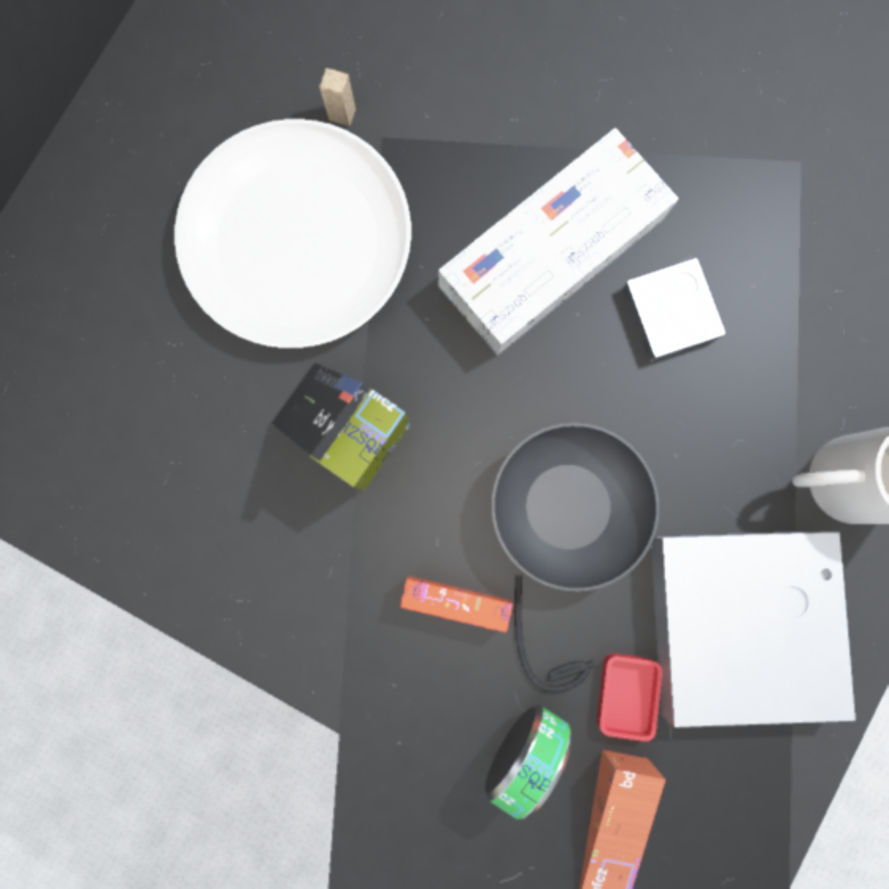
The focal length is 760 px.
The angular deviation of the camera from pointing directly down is 6°.
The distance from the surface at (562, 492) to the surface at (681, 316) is 192 millimetres.
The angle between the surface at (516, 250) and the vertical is 90°.
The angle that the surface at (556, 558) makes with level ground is 31°.
